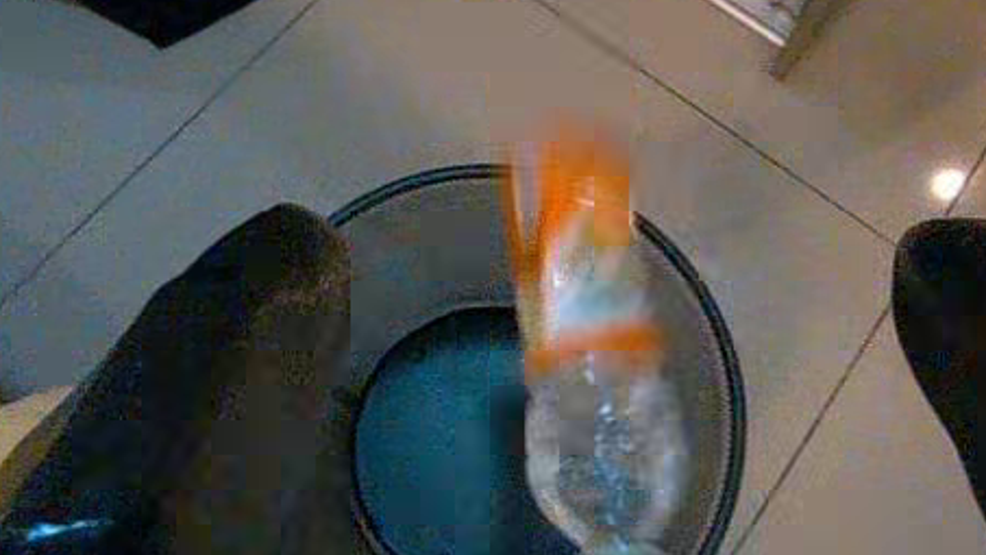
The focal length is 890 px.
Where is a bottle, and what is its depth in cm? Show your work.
Position in the image: (606, 432)
Edges: (527, 386), (664, 376)
Span in pixels = √((664 − 527)² + (386 − 376)²) = 137 px
Actual span ≈ 6.0 cm
Distance from the camera = focal length × actual span ÷ span in pixels = 890 × 6.0 ÷ 137 = 39.0 cm
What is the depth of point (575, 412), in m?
0.380
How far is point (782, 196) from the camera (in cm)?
71.7
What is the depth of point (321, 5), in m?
0.784
